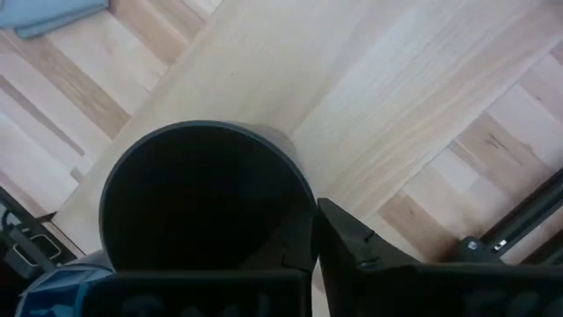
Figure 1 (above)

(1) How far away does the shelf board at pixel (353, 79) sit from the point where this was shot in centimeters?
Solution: About 21.2 cm.
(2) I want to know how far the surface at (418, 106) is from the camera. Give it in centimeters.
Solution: About 20.8 cm.
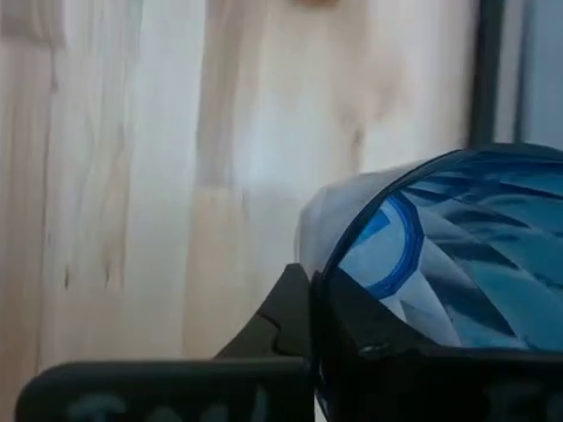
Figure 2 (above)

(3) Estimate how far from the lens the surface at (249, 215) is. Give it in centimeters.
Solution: About 29.5 cm.
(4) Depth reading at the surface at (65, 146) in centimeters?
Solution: About 25.7 cm.
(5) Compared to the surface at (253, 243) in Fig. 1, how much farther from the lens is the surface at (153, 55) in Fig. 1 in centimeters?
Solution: About 22.1 cm.
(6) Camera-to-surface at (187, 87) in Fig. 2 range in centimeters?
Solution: About 27.8 cm.
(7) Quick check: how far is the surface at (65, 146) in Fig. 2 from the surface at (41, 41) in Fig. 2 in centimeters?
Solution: About 7.2 cm.
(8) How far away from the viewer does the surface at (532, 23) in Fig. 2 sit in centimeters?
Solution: About 35.3 cm.
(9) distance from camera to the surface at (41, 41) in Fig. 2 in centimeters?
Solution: About 25.0 cm.
